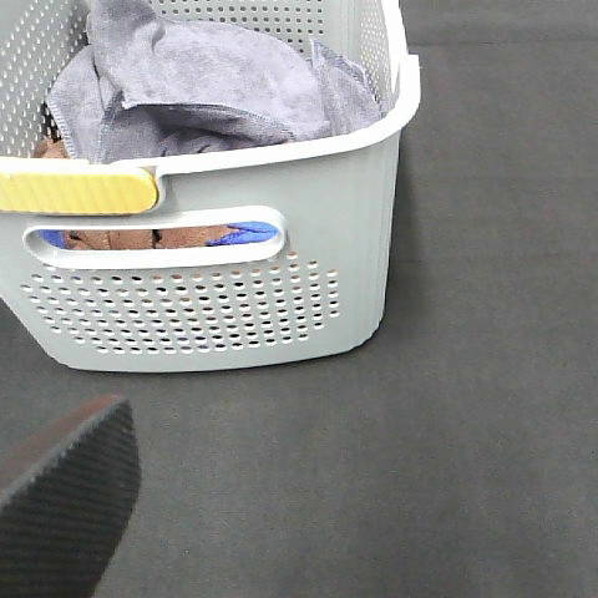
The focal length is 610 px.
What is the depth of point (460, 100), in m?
0.622
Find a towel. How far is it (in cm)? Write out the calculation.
Location: (198, 75)
Edge pixels: (53, 86), (341, 57)
Size in the image = √((341 - 53)² + (86 - 57)²) = 289 px
True size ≈ 22.2 cm
Depth = focal length · true size / size in the image = 610 · 22.2 / 289 = 46.9 cm
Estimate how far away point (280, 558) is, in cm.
34.0
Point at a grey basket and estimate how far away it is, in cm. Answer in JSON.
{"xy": [231, 318], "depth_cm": 36.1}
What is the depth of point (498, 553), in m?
0.343
